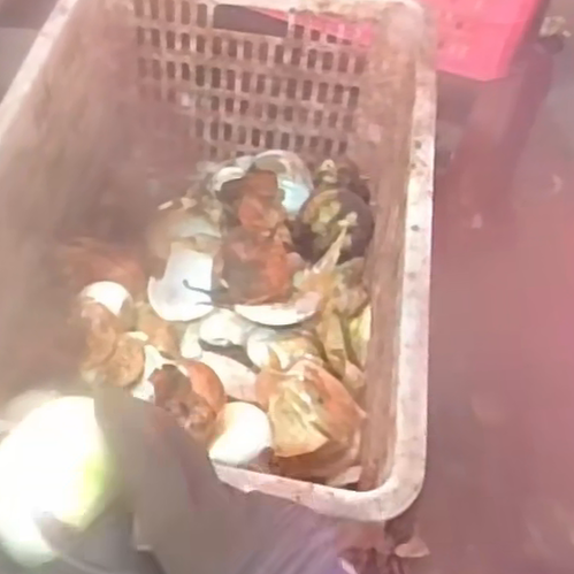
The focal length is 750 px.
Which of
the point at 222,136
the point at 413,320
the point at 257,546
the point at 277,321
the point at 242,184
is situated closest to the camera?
the point at 257,546

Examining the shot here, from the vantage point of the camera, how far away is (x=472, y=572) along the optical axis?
83.5cm

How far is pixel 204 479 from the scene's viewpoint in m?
0.319

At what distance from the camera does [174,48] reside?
803 millimetres

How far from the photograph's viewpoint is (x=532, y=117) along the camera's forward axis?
1196mm

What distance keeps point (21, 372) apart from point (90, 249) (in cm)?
14.6

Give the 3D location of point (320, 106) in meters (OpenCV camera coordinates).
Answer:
(0.035, -0.202, 0.846)

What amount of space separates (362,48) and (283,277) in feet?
0.844

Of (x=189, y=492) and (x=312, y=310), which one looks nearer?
(x=189, y=492)

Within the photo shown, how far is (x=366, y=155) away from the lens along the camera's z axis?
879 millimetres

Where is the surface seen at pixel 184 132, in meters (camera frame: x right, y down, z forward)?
(-0.123, -0.184, 0.883)

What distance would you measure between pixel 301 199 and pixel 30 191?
0.309 metres

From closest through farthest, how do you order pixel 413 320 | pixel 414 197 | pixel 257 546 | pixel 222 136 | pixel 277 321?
pixel 257 546 → pixel 413 320 → pixel 414 197 → pixel 277 321 → pixel 222 136

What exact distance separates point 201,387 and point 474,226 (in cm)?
69.0

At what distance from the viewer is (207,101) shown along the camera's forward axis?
2.827ft

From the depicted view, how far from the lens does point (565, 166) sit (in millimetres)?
1212

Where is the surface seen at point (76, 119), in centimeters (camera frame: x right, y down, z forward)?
(-22.2, -17.7, 76.7)

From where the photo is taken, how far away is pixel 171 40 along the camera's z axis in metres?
0.796

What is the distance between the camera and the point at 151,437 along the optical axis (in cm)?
32.3

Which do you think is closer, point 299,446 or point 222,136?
point 299,446

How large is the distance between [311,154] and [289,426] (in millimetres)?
419

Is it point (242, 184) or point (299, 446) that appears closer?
point (299, 446)

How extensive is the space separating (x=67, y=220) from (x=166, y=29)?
23.5cm
